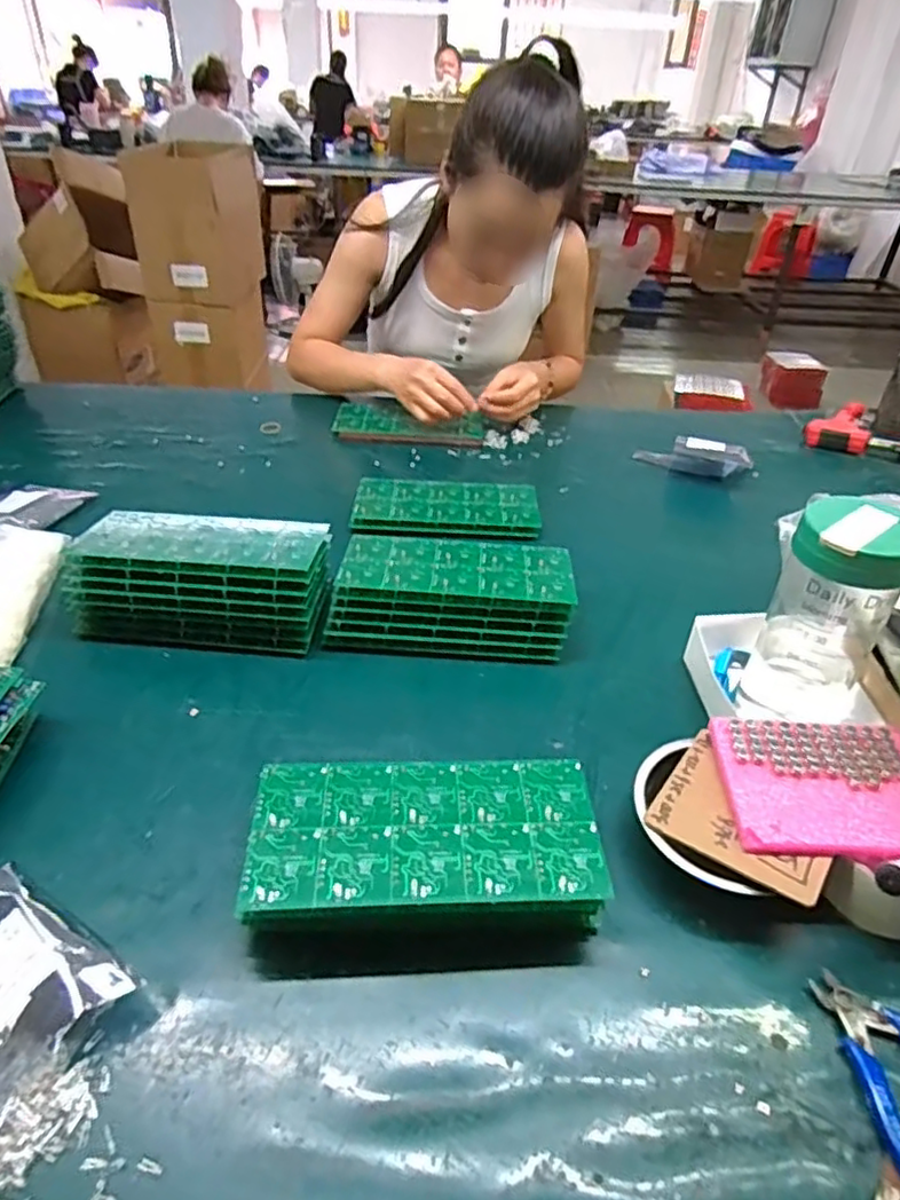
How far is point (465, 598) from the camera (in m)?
0.672
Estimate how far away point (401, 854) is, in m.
0.445
